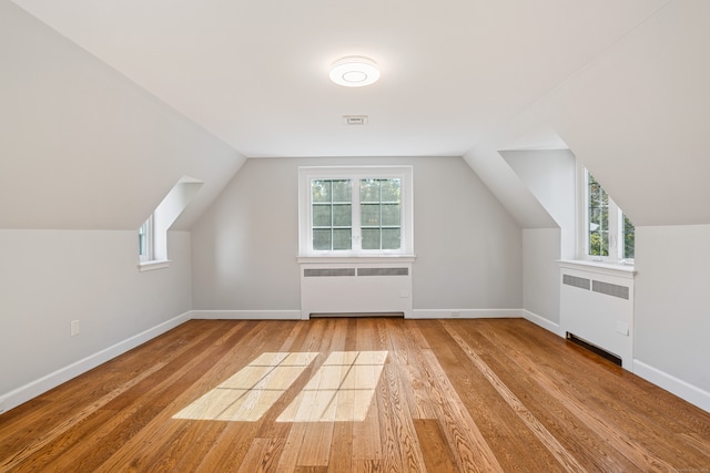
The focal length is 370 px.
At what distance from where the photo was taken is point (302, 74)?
8.29ft

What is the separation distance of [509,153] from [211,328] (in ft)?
13.8

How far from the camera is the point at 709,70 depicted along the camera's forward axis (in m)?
1.80

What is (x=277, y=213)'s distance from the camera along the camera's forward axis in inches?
203

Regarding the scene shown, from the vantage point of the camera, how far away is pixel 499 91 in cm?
283

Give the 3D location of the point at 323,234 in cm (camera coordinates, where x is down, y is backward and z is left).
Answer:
(-3, -534, 46)

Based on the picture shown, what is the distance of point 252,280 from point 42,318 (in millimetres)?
2538

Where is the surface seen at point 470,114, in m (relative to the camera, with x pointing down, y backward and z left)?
(-1.12, -3.38, -1.07)

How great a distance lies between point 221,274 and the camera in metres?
5.16

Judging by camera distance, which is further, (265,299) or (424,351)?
(265,299)

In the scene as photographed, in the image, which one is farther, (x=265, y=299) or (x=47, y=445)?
(x=265, y=299)

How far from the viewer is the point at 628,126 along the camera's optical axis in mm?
2436

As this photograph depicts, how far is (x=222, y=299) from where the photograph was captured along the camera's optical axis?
5.18 meters

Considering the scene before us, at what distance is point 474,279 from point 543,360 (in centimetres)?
183

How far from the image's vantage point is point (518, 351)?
12.1 ft

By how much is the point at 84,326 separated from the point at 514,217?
200 inches

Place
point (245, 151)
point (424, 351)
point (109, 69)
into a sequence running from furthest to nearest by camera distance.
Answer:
point (245, 151) > point (424, 351) > point (109, 69)

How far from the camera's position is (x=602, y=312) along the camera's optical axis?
11.4 ft

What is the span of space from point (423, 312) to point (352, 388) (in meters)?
2.48

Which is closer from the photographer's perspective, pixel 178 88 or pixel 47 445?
pixel 47 445

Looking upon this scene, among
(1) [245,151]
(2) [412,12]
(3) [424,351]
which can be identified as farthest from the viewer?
(1) [245,151]

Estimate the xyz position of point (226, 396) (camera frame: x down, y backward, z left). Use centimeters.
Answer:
(118, -272, 95)

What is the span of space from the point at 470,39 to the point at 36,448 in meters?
3.35
